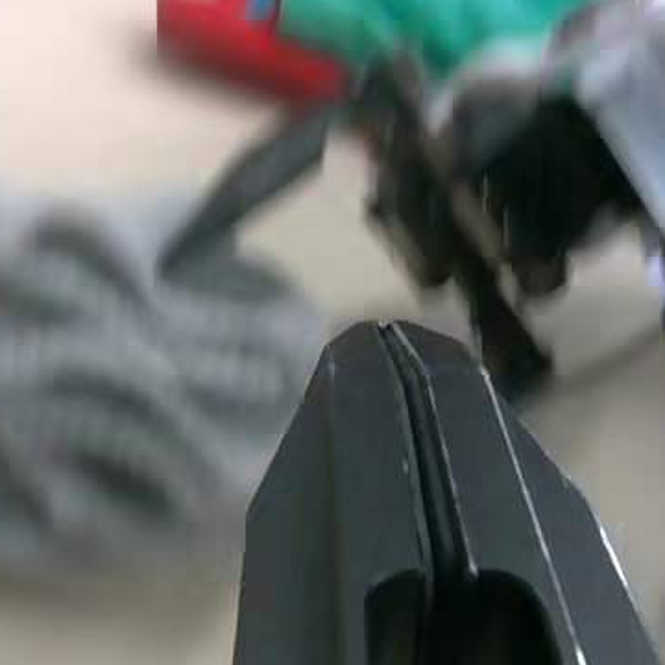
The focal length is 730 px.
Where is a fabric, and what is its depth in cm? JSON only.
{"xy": [76, 407], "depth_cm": 12.8}
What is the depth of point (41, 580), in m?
0.137
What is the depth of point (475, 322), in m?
0.193
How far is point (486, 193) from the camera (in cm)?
18.0
